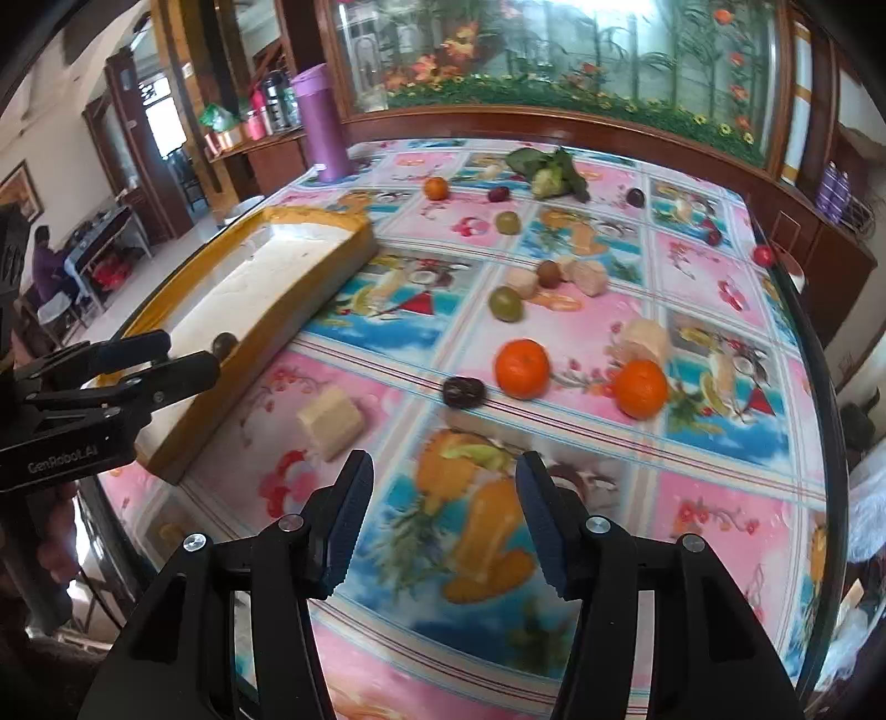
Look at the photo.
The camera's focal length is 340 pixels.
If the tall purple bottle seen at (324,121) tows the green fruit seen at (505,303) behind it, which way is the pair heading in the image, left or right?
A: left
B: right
A
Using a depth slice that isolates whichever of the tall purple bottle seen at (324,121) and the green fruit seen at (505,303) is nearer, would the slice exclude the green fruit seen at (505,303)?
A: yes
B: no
B
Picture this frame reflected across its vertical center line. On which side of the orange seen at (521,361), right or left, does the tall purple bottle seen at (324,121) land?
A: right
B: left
A
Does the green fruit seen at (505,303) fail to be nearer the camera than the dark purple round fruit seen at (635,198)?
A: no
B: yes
A
